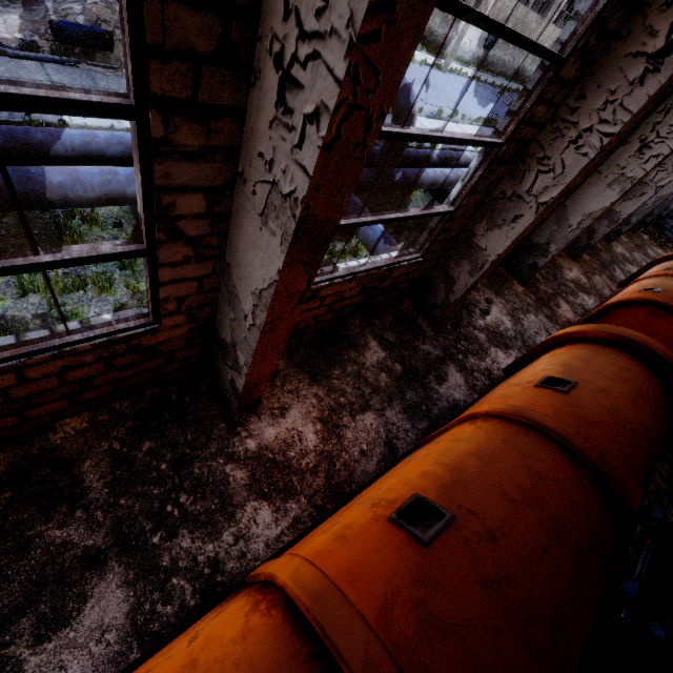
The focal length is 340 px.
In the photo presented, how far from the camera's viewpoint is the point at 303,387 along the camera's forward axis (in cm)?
532

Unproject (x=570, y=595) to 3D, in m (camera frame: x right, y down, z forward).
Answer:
(1.83, 2.03, 2.64)

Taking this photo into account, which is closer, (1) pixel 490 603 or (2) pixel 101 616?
(1) pixel 490 603

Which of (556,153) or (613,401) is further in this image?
(556,153)

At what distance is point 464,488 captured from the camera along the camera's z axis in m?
3.06

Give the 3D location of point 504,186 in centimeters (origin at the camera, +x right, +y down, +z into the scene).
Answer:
(270, -241, 542)

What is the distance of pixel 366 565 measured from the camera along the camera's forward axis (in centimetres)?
248

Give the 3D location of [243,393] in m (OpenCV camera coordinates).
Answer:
(-1.15, 0.71, 4.15)

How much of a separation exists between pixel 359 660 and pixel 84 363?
3.37 m

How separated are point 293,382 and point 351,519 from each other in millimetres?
2575

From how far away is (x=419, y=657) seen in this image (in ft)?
6.67

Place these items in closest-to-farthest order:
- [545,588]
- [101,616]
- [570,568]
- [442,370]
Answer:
[545,588] → [570,568] → [101,616] → [442,370]

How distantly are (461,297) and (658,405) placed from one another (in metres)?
3.34

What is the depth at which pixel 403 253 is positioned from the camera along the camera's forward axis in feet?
19.2

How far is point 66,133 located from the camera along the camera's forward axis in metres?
5.42

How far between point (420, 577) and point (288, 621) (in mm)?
937

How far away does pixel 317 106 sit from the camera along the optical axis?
1.77m

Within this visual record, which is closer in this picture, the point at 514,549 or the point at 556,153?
the point at 514,549

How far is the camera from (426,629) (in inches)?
84.5

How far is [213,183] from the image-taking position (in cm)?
256

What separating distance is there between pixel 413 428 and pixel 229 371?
3.25 m

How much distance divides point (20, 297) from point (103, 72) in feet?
26.3

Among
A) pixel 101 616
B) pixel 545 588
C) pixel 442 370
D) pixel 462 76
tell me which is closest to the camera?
pixel 545 588
